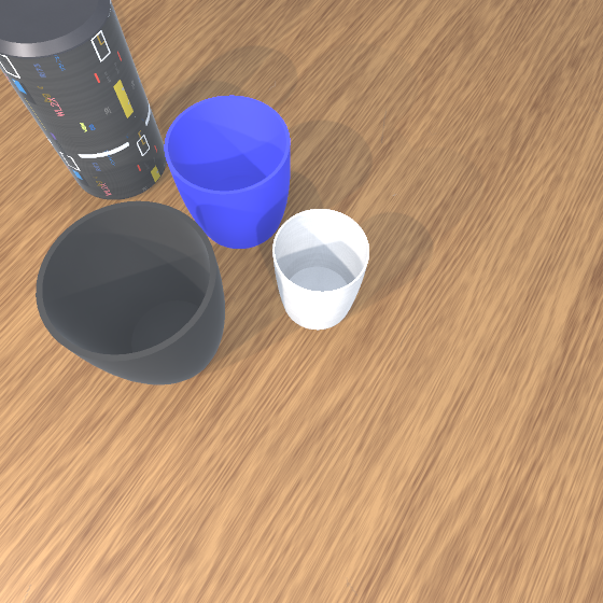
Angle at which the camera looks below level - 67 deg
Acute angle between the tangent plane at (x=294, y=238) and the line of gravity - 2 deg
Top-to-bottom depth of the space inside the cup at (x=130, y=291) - 86 mm
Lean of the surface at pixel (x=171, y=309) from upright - 90 deg
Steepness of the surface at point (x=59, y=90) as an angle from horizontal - 90 deg
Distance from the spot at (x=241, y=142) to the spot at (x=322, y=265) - 96 mm
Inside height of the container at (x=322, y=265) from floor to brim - 60 mm
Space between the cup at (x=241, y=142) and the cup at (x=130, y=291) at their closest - 24 mm
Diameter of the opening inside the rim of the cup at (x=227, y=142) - 66 mm
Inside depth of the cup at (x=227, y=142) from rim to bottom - 64 mm
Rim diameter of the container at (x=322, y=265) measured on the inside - 48 mm
